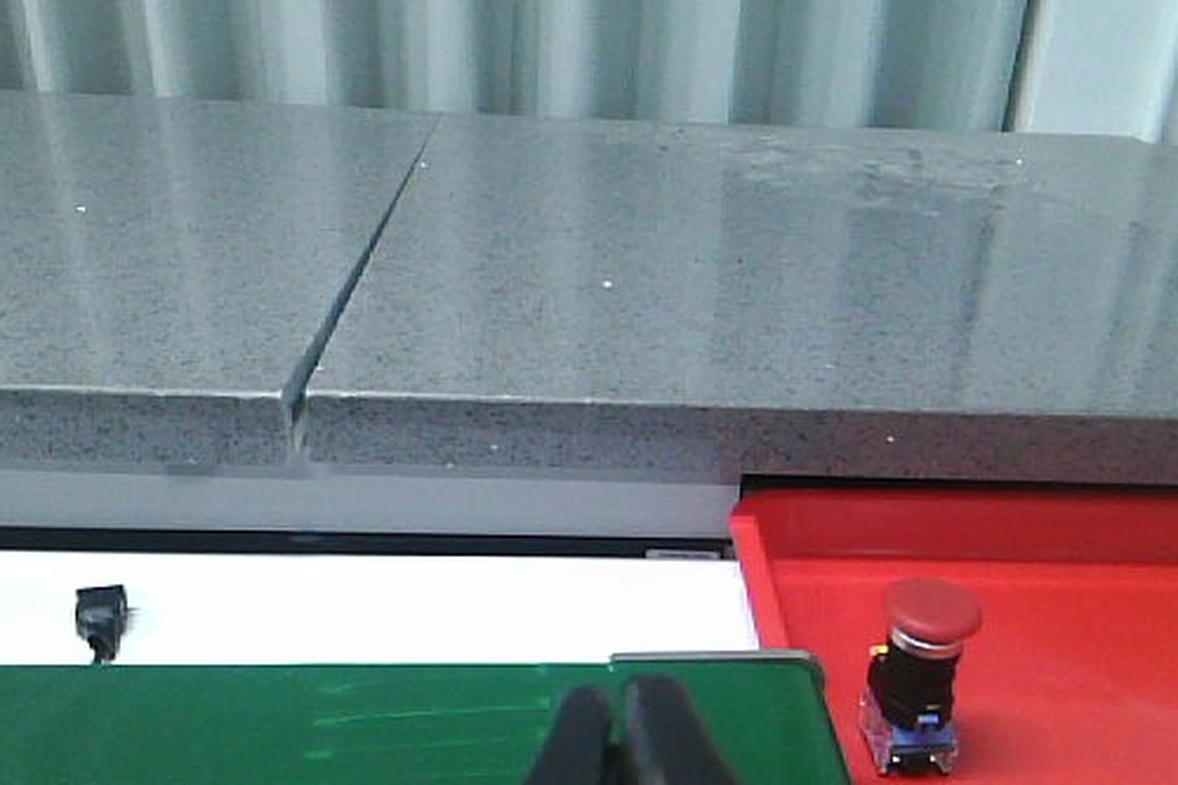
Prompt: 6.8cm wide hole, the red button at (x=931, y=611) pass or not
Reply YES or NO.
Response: YES

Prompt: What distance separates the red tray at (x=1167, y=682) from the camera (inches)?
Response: ~21in

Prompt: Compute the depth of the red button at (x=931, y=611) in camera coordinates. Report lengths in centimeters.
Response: ~45cm

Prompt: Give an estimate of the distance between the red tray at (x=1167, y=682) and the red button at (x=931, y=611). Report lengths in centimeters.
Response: ~16cm

